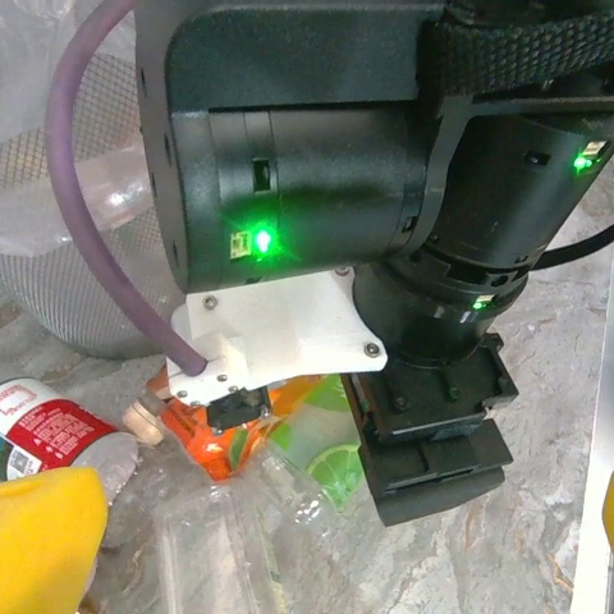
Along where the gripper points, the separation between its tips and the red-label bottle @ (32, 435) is seventeen centimetres.
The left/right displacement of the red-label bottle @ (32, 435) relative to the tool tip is twenty centimetres left.
